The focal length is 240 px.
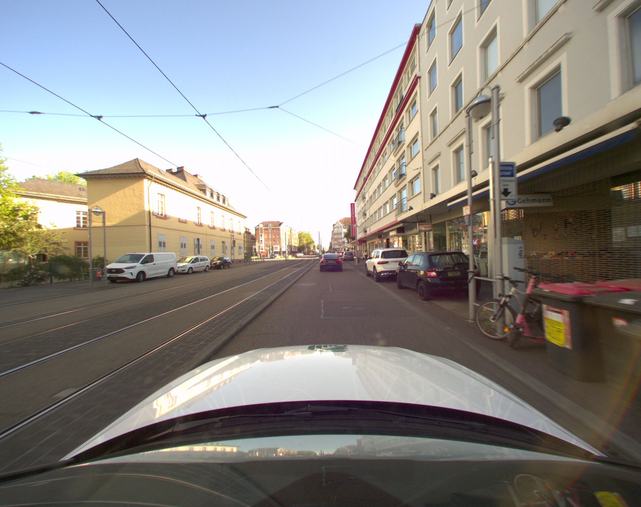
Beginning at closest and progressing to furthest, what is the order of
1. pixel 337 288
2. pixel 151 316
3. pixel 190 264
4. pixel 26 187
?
pixel 151 316
pixel 337 288
pixel 190 264
pixel 26 187

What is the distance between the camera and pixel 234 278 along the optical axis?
15.1 meters

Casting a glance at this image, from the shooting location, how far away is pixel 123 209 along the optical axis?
22.3 meters

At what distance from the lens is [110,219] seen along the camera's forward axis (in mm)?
22370

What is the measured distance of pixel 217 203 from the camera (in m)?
35.5

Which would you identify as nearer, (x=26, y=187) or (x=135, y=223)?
(x=135, y=223)

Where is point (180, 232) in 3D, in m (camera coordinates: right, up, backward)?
(-15.64, 2.28, -27.46)

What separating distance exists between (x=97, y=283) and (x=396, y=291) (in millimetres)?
18158

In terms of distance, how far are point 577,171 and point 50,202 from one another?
4562 centimetres

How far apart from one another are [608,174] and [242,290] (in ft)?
35.3

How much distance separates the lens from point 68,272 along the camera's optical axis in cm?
1611

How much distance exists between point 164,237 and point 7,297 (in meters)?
14.4

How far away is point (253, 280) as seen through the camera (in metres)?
13.4

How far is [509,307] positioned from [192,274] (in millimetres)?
23265

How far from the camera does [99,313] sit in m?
6.52

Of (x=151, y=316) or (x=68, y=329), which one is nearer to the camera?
(x=68, y=329)

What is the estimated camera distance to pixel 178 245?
2700 centimetres

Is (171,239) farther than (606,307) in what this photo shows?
Yes

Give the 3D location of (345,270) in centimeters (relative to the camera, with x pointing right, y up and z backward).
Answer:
(208, -139, -1999)

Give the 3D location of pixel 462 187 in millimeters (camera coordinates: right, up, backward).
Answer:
(4861, 2220, -8163)

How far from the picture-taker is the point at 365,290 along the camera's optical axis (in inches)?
375

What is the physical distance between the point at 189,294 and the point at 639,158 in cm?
1222

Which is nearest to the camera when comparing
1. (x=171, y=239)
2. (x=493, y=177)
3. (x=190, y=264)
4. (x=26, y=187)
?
(x=493, y=177)
